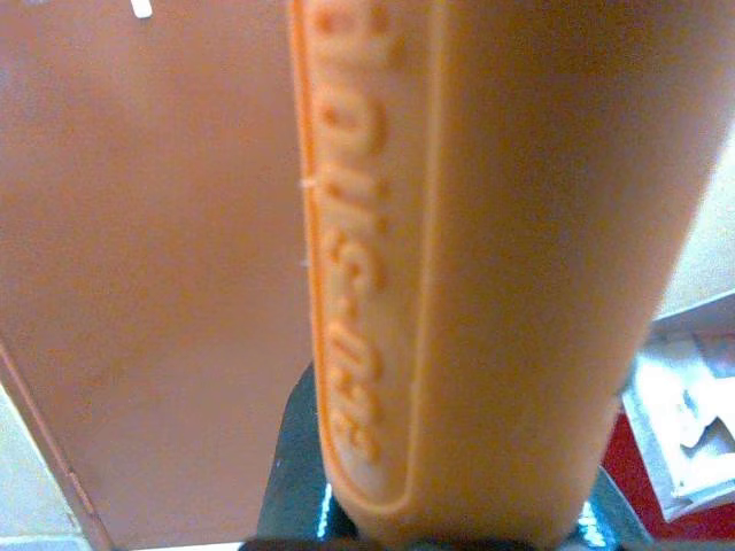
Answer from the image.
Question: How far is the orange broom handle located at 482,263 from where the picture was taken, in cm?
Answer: 4.8

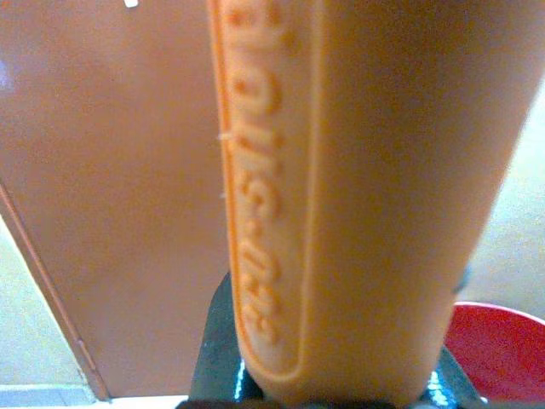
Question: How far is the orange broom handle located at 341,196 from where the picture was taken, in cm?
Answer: 4.8

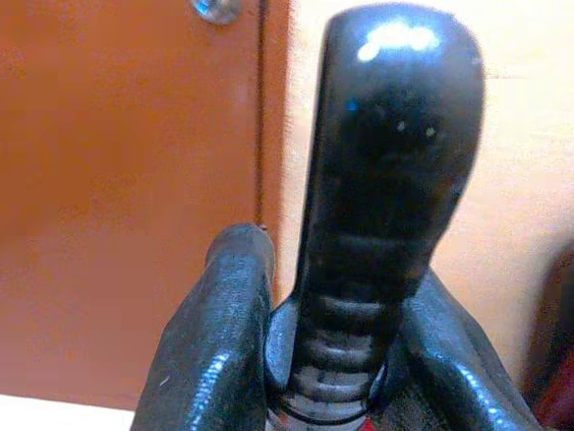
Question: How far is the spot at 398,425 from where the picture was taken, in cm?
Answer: 6.6

